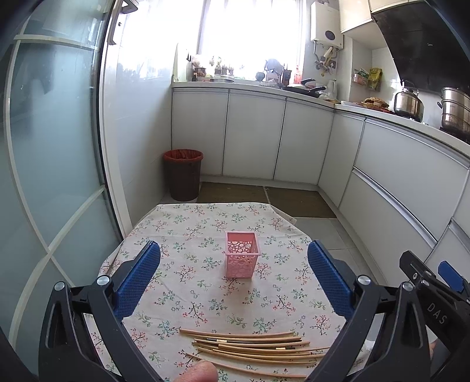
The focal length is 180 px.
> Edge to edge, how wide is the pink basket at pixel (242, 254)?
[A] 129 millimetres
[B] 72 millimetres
B
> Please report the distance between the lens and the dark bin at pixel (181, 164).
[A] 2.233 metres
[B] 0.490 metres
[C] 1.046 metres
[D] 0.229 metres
C
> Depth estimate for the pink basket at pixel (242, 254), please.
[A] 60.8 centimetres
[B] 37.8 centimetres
B
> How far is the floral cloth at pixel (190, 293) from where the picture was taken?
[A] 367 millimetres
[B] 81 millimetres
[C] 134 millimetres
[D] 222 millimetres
A
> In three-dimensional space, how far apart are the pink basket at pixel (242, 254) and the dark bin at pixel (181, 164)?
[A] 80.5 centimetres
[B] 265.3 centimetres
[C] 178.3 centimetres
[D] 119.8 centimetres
A
